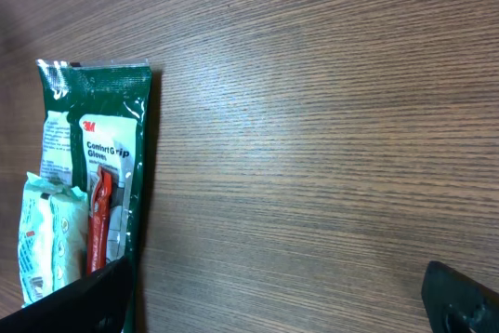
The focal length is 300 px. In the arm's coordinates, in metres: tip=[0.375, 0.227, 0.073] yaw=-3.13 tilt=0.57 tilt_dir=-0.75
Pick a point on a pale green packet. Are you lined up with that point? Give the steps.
Pale green packet: pixel (54, 213)
Where the gripper would land: (339, 220)
Gap right in the picture ≈ -0.219 m
Gap up in the picture ≈ -0.012 m (measured parallel to the ground, though from here the point appears above the landing spot)
Picture right, in the arm's axes = (cos(yaw), sin(yaw)) = (cos(-3.13), sin(-3.13)) = (-1.000, -0.012)
Picture up, in the arm's axes = (-sin(yaw), cos(yaw)) = (0.012, -1.000)
Move = gap right × picture right + gap up × picture up = -0.219 × (-1.000, -0.012) + (-0.012) × (0.012, -1.000) = (0.219, 0.015) m
Goal = tip + move = (0.375, 0.227) + (0.219, 0.015) = (0.594, 0.242) m
Length of the move = √(0.219² + 0.015²) = 0.220 m
Lined up (within 0.02 m)? 0.220 ≥ 0.02, so no
